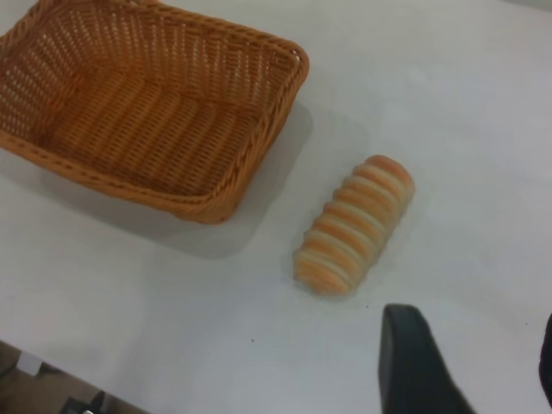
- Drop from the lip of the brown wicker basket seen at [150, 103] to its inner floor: 9 cm
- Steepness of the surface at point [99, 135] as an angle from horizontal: 4°
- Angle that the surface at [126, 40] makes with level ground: 76°
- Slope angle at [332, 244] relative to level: 8°
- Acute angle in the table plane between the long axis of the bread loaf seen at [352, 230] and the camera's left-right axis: 58°
